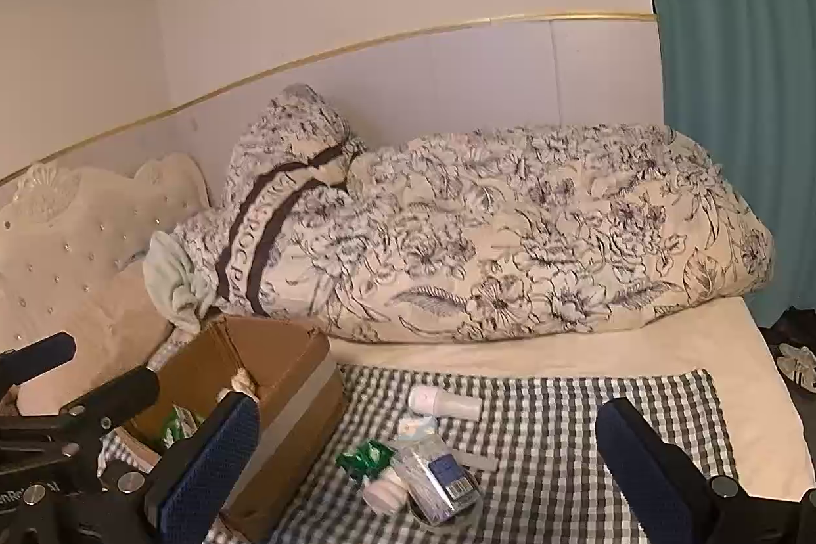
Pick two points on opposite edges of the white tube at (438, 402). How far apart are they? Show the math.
Actual size: about 10.0 cm
Edges: (408, 397), (480, 409)
Apparent size = sqrt((480 - 408)^2 + (409 - 397)^2) = 73 px
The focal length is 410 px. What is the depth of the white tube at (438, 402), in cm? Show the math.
Distance = focal length * actual size / apparent size = 410 * 10.0 / 73 = 56.2 cm
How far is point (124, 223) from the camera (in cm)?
132.0
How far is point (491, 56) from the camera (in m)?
1.108
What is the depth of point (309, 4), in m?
1.188
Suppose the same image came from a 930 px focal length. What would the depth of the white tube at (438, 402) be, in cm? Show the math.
Distance = focal length * actual size / apparent size = 930 * 10.0 / 73 = 127.4 cm
